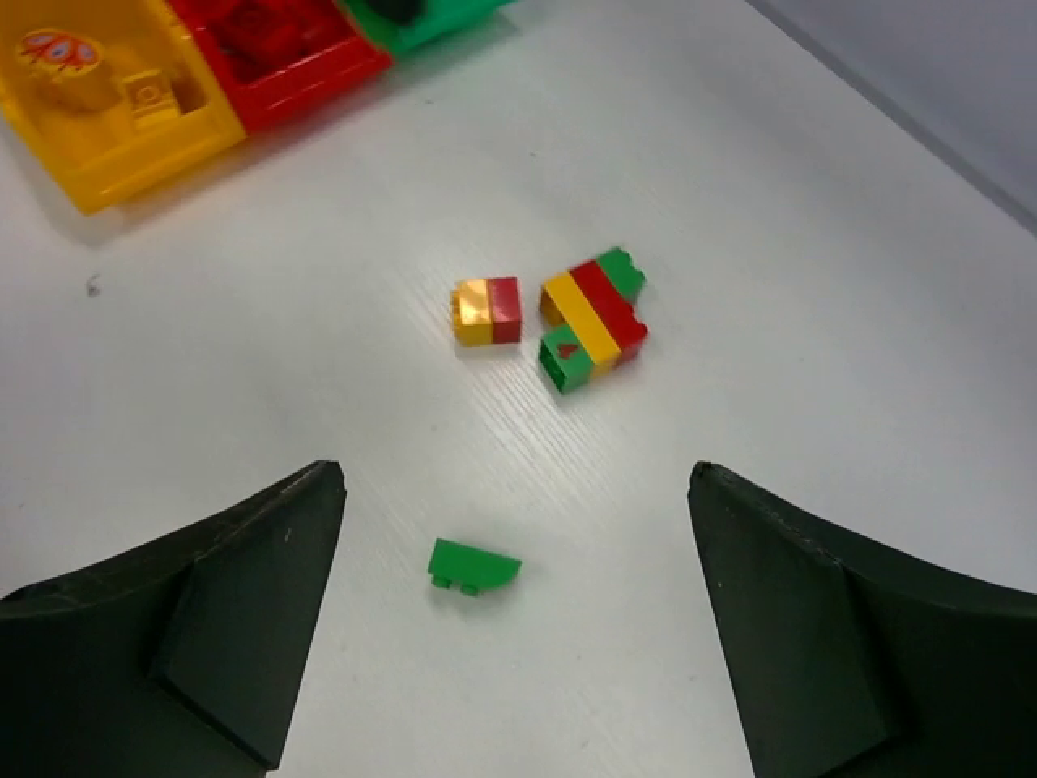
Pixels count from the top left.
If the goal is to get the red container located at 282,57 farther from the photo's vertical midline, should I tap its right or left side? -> Right
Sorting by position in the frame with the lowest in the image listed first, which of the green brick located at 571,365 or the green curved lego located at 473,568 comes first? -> The green curved lego
